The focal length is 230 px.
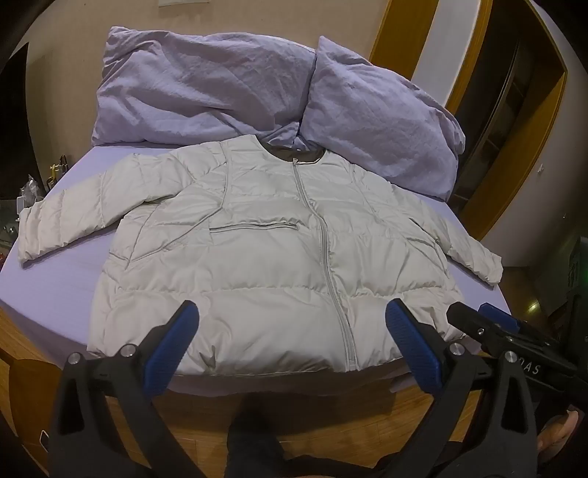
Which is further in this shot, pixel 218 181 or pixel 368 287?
pixel 218 181

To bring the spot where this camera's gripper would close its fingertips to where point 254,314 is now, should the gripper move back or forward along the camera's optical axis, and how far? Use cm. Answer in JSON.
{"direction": "forward", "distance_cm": 7.4}

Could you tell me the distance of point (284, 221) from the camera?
30.7 centimetres

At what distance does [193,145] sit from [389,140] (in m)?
0.504

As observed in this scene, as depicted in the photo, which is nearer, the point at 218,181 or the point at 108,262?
the point at 108,262

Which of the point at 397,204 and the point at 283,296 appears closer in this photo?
the point at 283,296

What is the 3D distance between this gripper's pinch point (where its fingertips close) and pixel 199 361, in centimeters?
11.1

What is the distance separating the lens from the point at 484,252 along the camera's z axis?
1.514 ft

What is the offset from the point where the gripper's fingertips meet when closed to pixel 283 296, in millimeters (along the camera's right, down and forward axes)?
(-9, 25, 99)

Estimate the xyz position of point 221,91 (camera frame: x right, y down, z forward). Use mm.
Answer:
(-169, -354, 437)

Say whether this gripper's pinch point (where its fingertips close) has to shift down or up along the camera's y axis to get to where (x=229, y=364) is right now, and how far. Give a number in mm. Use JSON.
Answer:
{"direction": "down", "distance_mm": 71}

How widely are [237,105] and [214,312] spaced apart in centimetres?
48.4

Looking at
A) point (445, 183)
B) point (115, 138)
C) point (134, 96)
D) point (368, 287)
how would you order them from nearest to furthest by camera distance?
point (368, 287), point (134, 96), point (115, 138), point (445, 183)

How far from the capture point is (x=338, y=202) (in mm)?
410

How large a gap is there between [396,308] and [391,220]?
1.139 ft

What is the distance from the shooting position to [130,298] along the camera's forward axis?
187 mm

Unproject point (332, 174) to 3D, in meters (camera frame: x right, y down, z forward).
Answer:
(0.097, -0.155, 0.519)

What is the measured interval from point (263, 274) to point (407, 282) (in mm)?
215

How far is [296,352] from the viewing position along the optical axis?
0.184m

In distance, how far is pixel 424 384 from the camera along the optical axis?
0.203 ft

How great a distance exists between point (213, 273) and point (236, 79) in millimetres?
454

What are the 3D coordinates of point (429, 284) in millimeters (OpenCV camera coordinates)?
(218, 72, 307)

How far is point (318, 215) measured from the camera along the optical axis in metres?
0.350

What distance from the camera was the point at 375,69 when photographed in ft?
1.535

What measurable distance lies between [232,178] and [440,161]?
0.629 m

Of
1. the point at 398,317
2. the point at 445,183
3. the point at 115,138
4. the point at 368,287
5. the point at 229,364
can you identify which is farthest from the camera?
the point at 445,183

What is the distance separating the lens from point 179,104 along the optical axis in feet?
1.409
